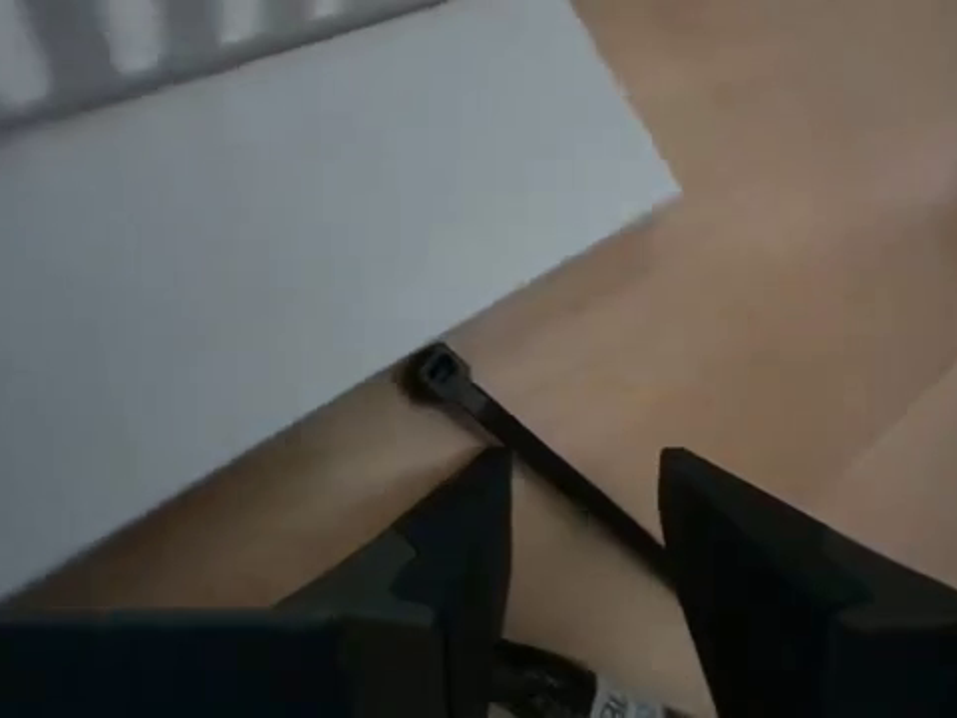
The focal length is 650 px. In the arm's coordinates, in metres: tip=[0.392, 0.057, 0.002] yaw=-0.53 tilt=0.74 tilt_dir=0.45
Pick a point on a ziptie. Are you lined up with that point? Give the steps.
Ziptie: at (531, 455)
Going straight down, the gripper lands at: (585, 477)
Error right in the picture ≈ -0.010 m
Error up in the picture ≈ 0.003 m
Picture right, in the arm's axes = (cos(yaw), sin(yaw)) = (cos(-0.53), sin(-0.53)) = (0.863, -0.506)
Picture up, in the arm's axes = (-sin(yaw), cos(yaw)) = (0.506, 0.863)
Move = error right × picture right + error up × picture up = -0.010 × (0.863, -0.506) + 0.003 × (0.506, 0.863) = (-0.007, 0.008) m
New position = tip + move = (0.392, 0.057) + (-0.007, 0.008) = (0.385, 0.065) m
Length of the move = √((-0.007)² + 0.008²) = 0.011 m
Lined up (within 0.02 m)? 0.011 < 0.02, so yes
